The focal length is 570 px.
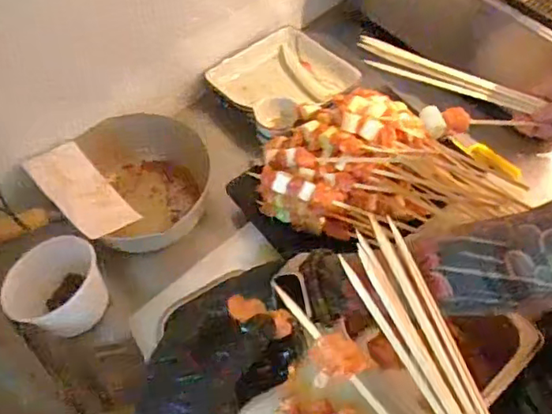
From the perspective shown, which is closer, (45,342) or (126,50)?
(45,342)

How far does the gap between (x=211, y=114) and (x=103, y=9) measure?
0.687ft

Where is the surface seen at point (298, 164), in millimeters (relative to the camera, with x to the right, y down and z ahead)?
(28, -54, 725)

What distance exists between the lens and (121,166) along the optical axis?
2.702 ft

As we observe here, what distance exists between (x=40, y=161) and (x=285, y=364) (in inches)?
19.44

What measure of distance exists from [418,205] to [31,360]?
0.486 meters

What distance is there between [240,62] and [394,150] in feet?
1.040

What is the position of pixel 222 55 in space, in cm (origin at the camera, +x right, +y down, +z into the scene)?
(-8.1, -23.0, 86.5)

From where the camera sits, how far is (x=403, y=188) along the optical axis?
2.324 feet

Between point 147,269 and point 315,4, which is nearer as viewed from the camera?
point 147,269

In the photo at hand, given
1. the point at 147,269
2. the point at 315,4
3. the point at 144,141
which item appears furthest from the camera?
the point at 315,4

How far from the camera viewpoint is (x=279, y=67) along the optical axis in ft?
2.938

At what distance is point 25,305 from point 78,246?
0.093 metres

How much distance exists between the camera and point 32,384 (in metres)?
0.613

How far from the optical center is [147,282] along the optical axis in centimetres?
73.5

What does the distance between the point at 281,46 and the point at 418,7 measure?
0.219 m

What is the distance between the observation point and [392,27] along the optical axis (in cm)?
91.8

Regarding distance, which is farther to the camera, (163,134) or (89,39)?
(163,134)

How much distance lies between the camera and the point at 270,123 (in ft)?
2.680

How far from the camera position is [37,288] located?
0.680m

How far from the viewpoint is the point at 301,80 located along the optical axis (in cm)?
88.5

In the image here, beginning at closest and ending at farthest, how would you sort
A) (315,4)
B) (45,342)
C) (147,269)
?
(45,342)
(147,269)
(315,4)

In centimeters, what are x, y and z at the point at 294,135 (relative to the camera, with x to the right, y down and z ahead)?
(2.4, -9.5, 75.4)
